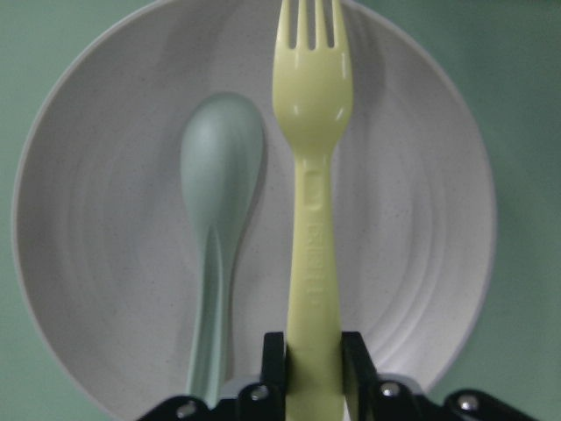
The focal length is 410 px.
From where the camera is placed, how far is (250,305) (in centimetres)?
19.0

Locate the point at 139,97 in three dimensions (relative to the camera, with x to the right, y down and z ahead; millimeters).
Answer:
(-63, -50, 179)

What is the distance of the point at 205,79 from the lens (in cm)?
18.2

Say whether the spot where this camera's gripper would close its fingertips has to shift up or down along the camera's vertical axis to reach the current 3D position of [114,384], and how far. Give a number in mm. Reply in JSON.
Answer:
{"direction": "down", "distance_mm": 21}

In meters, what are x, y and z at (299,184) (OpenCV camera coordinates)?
(0.007, -0.010, 0.152)

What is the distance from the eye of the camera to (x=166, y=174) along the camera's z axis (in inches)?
7.35

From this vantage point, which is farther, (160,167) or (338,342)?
(160,167)

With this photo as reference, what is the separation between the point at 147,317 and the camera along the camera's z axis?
0.19 m

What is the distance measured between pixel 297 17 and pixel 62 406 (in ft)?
0.68

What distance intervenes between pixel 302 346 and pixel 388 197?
0.08m

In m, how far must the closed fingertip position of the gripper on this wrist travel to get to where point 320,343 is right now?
0.02

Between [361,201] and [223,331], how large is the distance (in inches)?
3.44

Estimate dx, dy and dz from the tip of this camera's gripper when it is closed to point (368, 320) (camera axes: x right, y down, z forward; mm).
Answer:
(28, -7, 30)

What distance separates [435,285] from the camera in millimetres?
182

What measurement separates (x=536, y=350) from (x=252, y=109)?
0.578 feet

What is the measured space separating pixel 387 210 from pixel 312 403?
3.57 inches

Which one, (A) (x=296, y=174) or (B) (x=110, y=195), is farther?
(B) (x=110, y=195)

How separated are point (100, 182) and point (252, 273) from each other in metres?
0.08

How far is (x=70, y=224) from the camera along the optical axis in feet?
0.60

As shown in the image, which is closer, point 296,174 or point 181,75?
point 296,174

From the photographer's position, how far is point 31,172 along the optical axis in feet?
0.56

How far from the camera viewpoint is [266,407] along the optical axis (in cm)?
10.7

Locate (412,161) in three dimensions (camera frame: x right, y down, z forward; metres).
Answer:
(0.059, -0.023, 0.184)

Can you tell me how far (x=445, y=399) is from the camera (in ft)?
0.35

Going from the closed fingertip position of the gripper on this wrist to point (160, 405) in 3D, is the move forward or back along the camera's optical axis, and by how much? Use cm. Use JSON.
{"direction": "back", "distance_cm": 5.3}
